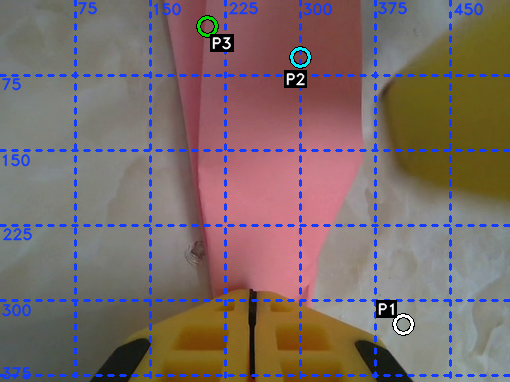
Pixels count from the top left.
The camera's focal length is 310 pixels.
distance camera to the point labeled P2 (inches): 4.2
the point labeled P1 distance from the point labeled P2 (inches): 4.5
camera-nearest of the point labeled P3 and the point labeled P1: point labeled P3
